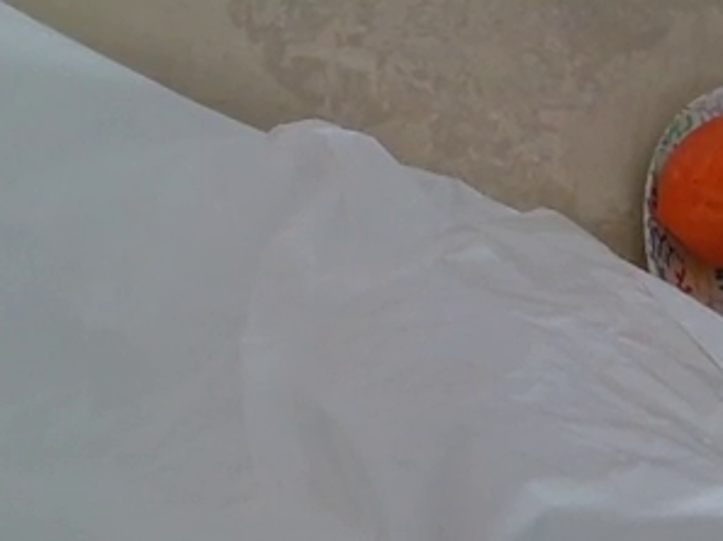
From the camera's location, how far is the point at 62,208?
0.33m

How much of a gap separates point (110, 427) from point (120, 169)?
8.9 cm

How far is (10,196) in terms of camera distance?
329mm

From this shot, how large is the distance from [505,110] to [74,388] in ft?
0.78

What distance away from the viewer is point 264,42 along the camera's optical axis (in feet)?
1.36

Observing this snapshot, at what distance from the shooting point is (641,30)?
0.51 metres

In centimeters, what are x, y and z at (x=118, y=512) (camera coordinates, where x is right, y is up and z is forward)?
(-7.3, -7.4, 29.7)

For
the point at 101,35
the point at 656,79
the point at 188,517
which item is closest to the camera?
the point at 188,517

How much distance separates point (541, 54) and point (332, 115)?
0.418 ft

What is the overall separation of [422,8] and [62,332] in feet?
0.78

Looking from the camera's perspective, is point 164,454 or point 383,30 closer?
point 164,454

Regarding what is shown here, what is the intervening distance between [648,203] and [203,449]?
0.24 meters

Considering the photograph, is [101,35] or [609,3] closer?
[101,35]

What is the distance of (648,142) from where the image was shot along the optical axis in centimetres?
47.5

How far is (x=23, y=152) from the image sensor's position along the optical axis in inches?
13.24

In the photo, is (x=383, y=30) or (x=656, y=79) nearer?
(x=383, y=30)

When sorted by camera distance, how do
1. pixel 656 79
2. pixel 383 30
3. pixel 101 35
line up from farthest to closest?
pixel 656 79
pixel 383 30
pixel 101 35

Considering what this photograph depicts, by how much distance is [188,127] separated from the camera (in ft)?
1.16

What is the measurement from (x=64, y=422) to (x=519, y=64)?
0.905ft

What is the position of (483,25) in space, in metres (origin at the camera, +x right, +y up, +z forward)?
(0.060, 0.118, 0.468)

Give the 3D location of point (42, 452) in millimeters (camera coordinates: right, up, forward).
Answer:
(-95, -55, 299)

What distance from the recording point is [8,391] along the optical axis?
305 mm

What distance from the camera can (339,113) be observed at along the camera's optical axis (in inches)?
16.27
